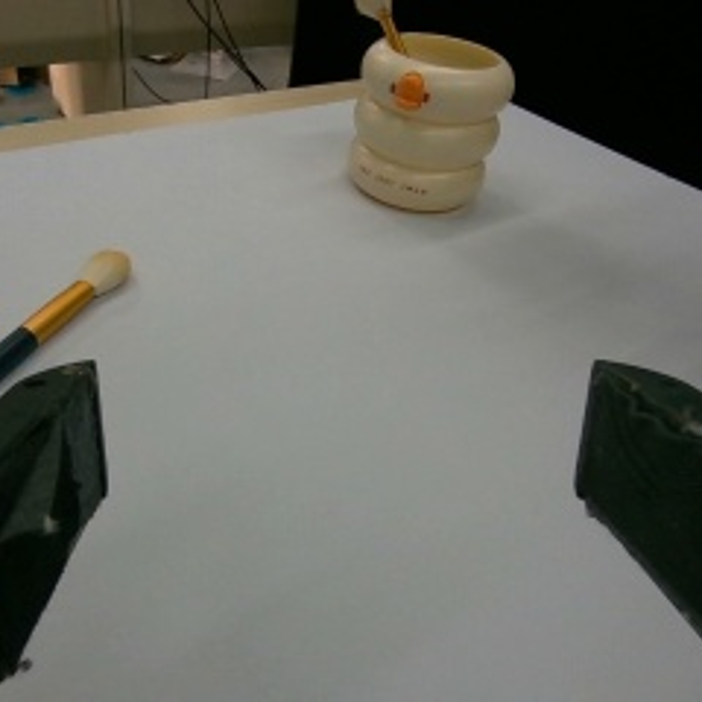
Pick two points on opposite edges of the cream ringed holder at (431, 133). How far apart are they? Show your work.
Physical size ≈ 9.5 cm
Edge pixels: (357, 105), (500, 110)
Size in the image = √((500 − 357)² + (110 − 105)²) = 143 px
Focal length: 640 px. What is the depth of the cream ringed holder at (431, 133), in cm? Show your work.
Depth = focal length × physical size / size in the image = 640 × 9.5 / 143 = 42.5 cm
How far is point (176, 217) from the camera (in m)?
0.415
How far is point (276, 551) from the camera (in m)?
0.238
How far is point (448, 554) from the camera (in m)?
0.245
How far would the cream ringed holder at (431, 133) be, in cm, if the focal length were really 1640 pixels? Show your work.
Depth = focal length × physical size / size in the image = 1640 × 9.5 / 143 = 109.0 cm
